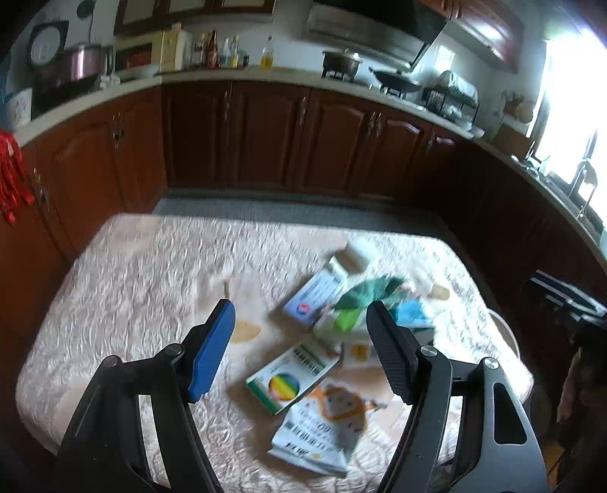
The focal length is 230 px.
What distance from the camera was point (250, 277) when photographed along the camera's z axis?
0.36 meters

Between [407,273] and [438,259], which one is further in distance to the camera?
[438,259]

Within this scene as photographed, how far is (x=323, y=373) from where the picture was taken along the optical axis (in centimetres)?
23.9

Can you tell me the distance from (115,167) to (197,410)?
35.59 inches

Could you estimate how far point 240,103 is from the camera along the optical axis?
100.4 cm

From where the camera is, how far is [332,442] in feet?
0.56

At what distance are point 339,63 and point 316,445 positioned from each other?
5.136ft

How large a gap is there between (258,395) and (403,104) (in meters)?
1.46

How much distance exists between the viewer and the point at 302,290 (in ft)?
1.10

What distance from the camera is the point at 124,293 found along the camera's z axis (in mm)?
279

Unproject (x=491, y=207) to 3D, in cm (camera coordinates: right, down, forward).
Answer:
(124.3, -26.9, 113.3)

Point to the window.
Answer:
(573, 95)

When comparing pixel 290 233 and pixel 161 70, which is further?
pixel 161 70

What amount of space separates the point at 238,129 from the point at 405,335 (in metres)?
1.27

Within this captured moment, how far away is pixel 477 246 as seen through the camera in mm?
1272

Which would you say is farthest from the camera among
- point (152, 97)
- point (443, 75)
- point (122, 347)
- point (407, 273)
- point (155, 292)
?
point (443, 75)

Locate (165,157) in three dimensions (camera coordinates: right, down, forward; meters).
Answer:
(-0.783, -0.529, 1.118)

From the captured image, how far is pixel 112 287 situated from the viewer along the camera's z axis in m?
0.28
